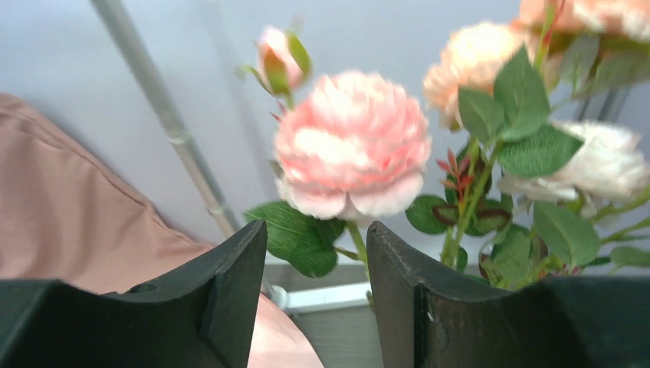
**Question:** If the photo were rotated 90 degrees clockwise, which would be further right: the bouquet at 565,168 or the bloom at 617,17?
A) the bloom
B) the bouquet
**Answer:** A) the bloom

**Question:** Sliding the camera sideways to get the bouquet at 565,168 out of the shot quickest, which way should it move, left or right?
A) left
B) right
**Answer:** A) left

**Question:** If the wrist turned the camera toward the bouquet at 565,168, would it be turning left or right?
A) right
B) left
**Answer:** A) right

